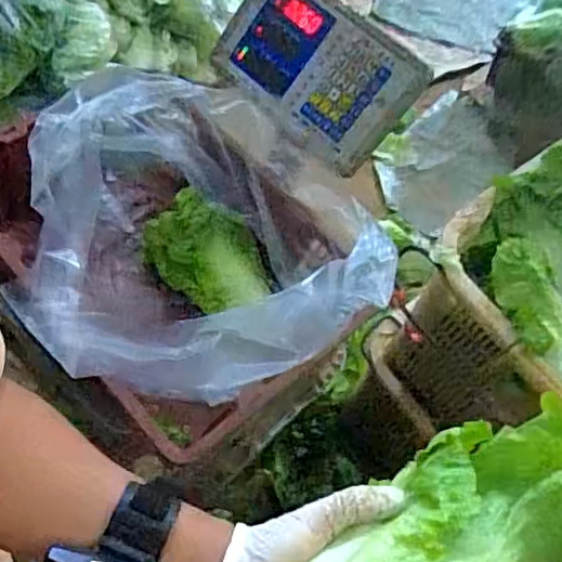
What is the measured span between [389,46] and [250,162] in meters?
0.20

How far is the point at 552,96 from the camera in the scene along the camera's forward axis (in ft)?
6.05

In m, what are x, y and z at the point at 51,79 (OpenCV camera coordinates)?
(-0.515, -0.447, 1.400)

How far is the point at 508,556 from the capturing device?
362mm

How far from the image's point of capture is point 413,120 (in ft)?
6.26

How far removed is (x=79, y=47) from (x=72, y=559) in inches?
51.29

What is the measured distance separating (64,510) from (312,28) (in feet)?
2.03

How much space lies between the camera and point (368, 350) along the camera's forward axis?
1220 mm

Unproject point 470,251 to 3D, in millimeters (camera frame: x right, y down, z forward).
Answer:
(250, -38, 928)

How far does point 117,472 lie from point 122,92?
42.7 centimetres

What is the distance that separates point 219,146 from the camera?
2.529 ft

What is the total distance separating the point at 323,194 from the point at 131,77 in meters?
0.25

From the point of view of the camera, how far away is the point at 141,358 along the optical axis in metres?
0.58

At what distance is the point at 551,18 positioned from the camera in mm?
1773

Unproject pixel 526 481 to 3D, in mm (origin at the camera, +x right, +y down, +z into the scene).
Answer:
(138, 116, 390)

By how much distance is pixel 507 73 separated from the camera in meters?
1.89

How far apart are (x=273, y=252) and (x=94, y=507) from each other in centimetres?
49.2

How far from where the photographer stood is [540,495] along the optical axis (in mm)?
382
